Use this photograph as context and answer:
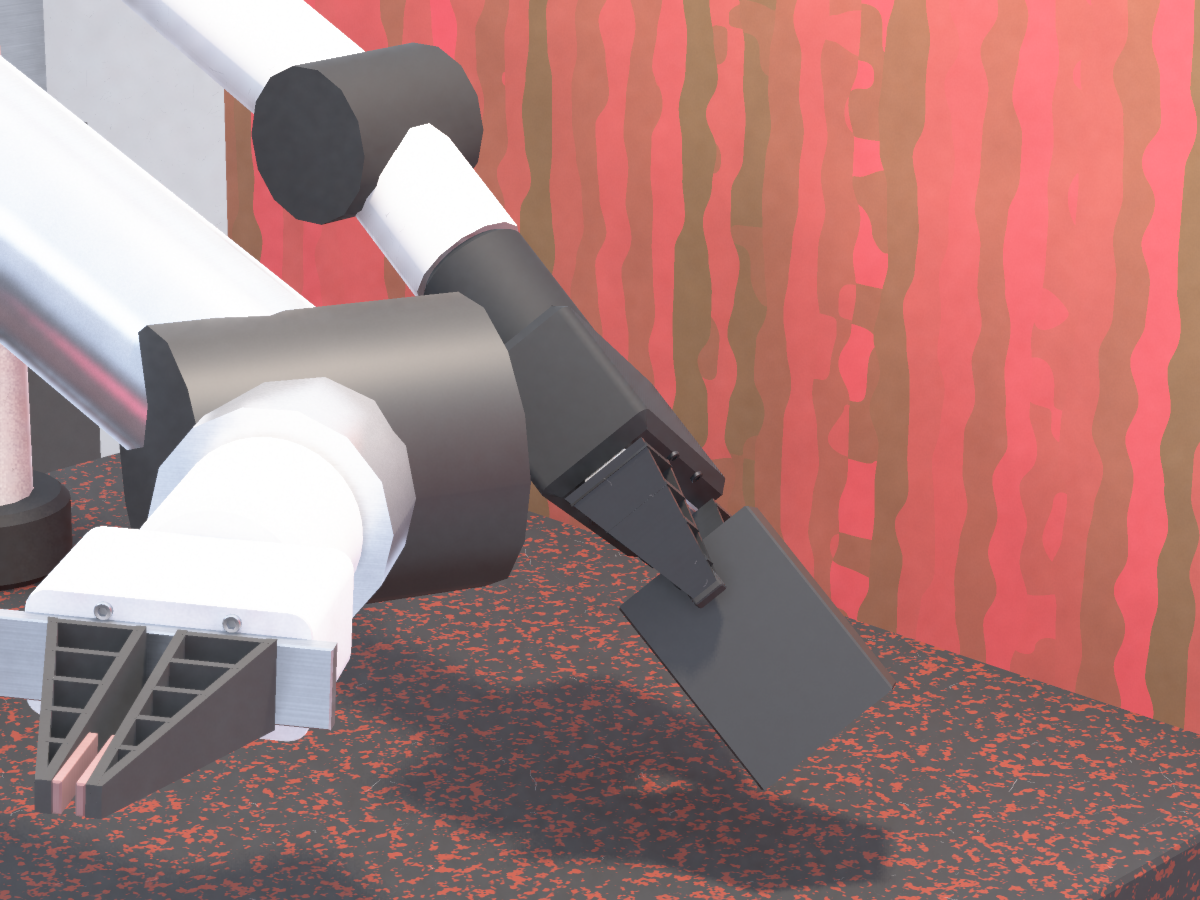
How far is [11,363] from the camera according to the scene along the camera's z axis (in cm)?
133.0

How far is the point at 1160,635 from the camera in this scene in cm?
121.1

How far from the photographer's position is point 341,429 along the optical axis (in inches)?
35.11

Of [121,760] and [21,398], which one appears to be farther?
[21,398]

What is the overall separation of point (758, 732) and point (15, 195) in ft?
1.028

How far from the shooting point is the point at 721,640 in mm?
1060

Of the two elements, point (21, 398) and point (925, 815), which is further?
point (21, 398)

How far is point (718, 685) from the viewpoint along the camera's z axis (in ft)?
3.475

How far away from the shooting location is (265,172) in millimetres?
1162

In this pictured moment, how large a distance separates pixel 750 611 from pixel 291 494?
25.3 centimetres

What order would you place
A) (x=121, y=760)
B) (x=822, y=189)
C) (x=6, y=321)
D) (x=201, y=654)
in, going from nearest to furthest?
(x=121, y=760) < (x=201, y=654) < (x=6, y=321) < (x=822, y=189)

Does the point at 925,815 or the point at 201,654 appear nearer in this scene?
the point at 201,654

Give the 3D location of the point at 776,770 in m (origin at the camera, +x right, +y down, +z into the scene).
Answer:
(0.061, 0.111, 1.056)

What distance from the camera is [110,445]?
3900mm

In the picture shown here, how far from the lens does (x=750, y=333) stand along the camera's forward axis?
1328 mm

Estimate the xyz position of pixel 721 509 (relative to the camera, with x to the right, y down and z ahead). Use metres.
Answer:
(0.045, 0.022, 1.136)

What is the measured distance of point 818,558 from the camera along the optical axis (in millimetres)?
1329

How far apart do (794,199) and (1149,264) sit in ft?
0.585

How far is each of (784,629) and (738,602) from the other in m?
0.019

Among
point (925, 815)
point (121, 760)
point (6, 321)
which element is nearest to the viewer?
point (121, 760)

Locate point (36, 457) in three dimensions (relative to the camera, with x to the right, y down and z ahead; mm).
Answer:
(-312, 4, 1683)

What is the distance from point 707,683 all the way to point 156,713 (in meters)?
0.345

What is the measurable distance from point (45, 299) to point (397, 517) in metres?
0.148
